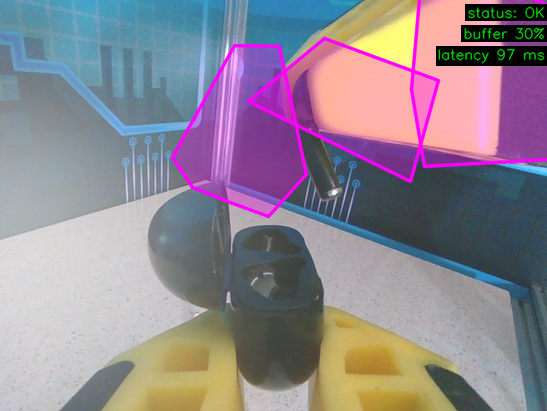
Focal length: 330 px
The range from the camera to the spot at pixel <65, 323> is 14.7 inches.
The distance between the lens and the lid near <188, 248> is 2.5 inches.
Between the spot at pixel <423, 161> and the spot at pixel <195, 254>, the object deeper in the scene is the spot at pixel <423, 161>.
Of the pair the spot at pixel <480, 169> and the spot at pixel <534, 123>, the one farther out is the spot at pixel <480, 169>.
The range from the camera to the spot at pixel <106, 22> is 21.6 inches.
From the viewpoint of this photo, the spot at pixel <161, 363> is 2.5 inches away.
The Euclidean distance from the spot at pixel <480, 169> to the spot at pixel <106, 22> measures 27.7 inches.
